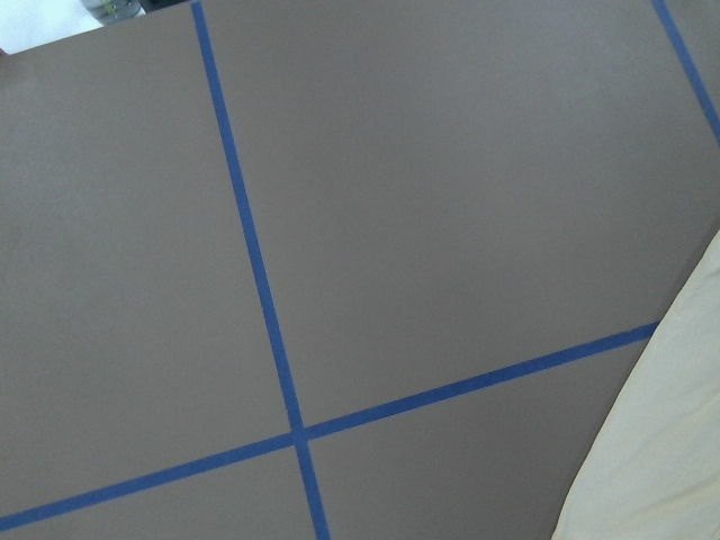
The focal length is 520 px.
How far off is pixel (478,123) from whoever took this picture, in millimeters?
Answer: approximately 449 millimeters
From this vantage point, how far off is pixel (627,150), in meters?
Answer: approximately 0.438 meters
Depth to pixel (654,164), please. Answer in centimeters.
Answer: approximately 43.5 centimeters
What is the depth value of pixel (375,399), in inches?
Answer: approximately 15.9 inches
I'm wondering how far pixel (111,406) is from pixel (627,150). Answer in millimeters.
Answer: approximately 469 millimeters
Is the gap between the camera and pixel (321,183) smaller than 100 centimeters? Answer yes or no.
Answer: yes
